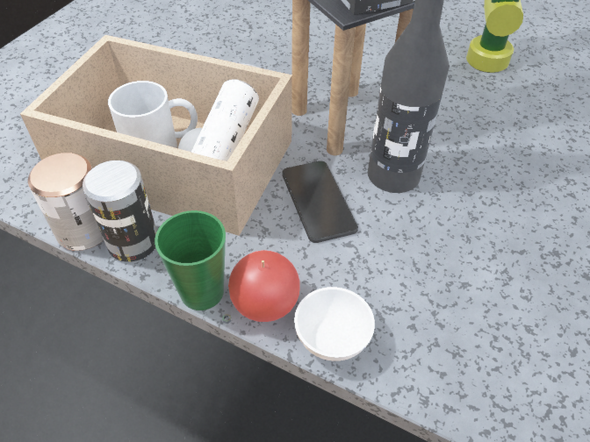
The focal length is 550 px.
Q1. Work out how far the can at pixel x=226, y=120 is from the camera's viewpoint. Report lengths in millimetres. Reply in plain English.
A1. From where the picture was taken, the can at pixel x=226, y=120 is about 712 mm away.

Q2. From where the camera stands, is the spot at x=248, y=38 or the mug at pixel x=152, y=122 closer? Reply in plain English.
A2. For the spot at x=248, y=38 versus the mug at pixel x=152, y=122, closer to the camera is the mug at pixel x=152, y=122.

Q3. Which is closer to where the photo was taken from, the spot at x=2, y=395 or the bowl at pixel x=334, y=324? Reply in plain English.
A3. Checking the spot at x=2, y=395 against the bowl at pixel x=334, y=324, the one with less depth is the bowl at pixel x=334, y=324.

